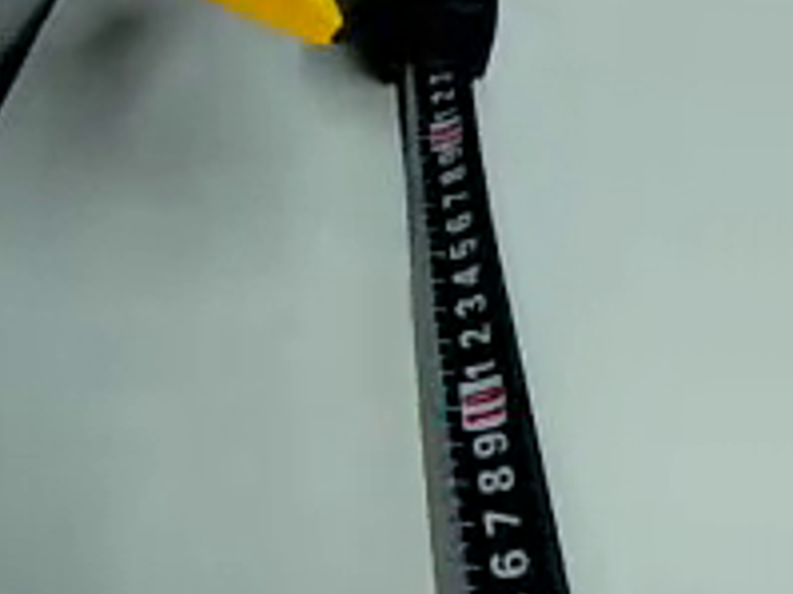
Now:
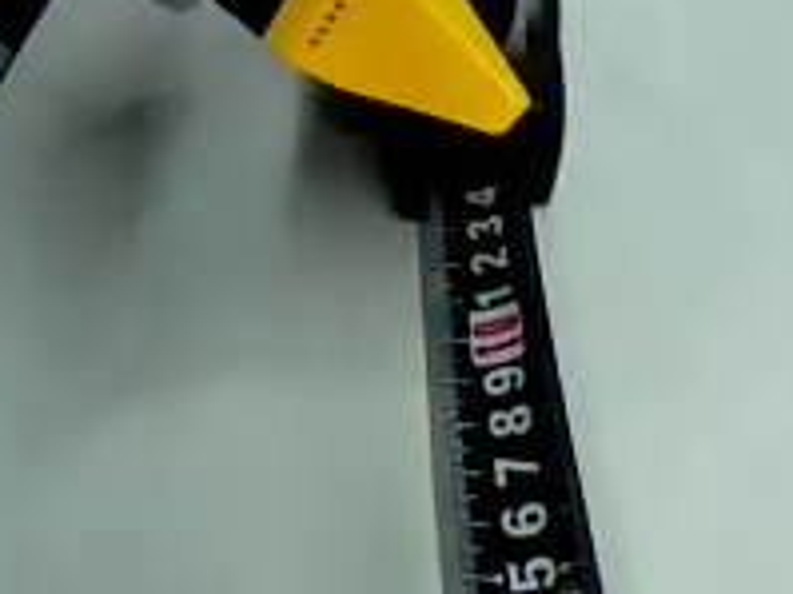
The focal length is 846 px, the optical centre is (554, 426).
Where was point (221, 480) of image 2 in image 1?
[256, 234]
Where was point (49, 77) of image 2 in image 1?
out of view
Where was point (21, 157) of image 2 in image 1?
[84, 48]
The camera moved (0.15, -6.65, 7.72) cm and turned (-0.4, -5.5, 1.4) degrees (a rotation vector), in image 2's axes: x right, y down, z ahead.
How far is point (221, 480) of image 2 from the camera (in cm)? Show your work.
Same point in image 1: (256, 234)
Lens distortion: too large to triangulate
Depth by eye ~ 16.0 cm
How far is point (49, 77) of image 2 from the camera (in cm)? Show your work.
Same point in image 1: out of view, so can't triangulate
Depth by eye ~ 24.1 cm
